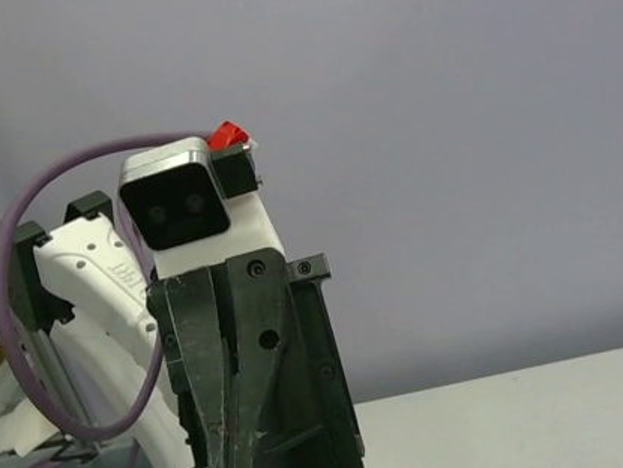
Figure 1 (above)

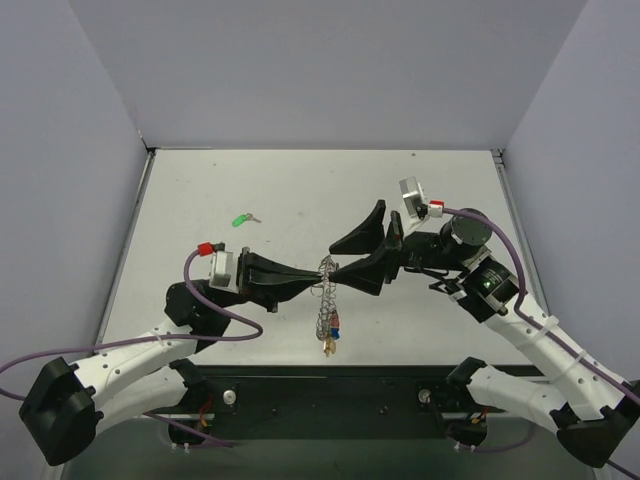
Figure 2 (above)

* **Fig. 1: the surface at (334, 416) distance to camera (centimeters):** 23
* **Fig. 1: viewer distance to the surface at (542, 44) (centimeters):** 66
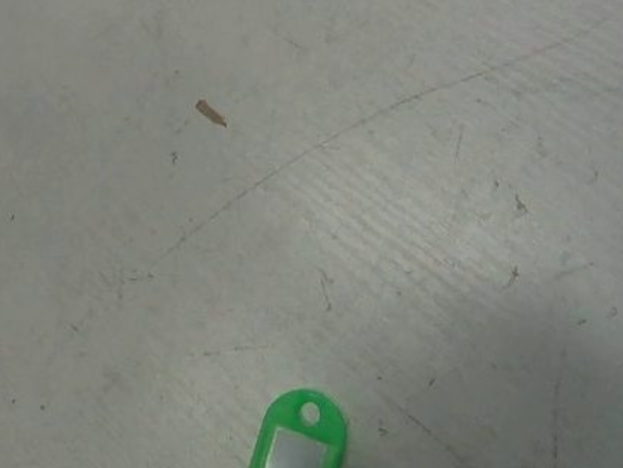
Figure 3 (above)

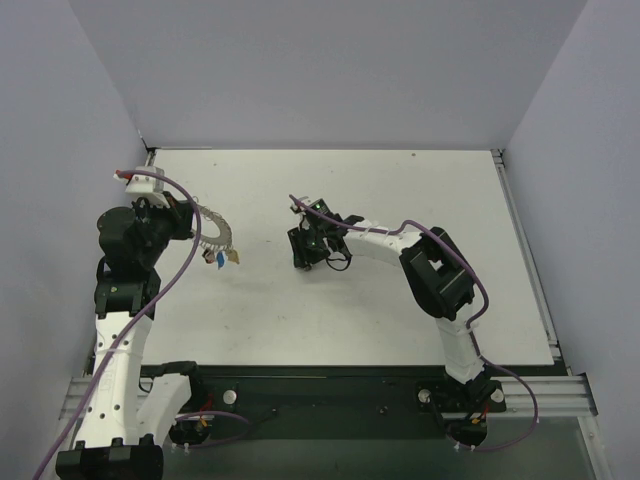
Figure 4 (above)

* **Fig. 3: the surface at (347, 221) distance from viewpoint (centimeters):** 15
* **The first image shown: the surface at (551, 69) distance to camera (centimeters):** 67
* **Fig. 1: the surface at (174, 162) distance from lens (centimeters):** 24
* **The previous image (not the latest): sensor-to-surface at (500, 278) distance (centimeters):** 14
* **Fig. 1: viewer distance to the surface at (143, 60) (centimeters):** 65
